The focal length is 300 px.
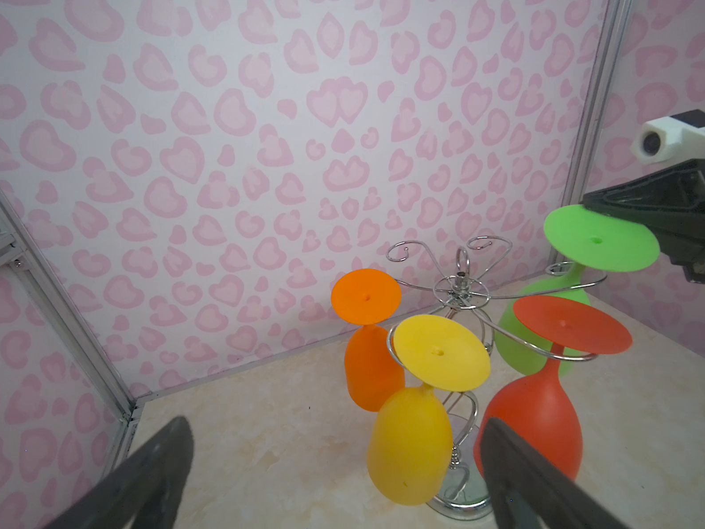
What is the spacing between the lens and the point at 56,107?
0.434 meters

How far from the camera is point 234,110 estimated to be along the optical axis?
0.521 metres

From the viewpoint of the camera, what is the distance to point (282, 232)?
635 millimetres

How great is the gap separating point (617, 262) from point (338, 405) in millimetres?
502

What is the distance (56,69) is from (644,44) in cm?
106.5

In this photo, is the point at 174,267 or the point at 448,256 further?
the point at 448,256

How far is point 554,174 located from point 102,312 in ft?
3.598

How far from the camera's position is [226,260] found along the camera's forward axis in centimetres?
61.8

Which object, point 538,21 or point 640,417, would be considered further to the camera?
point 538,21

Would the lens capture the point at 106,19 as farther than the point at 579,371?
No

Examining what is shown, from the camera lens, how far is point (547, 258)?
3.016ft

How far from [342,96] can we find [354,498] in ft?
2.135

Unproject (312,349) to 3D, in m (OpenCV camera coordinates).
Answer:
(-0.101, 0.198, 0.732)

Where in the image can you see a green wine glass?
(600, 240)

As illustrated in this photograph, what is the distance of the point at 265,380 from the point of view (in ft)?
2.182

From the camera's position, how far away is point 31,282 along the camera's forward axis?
484mm

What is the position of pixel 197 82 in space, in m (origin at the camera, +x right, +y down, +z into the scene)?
(-0.263, -0.288, 0.487)

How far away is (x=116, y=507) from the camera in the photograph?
2.35 inches

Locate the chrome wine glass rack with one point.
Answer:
(460, 289)
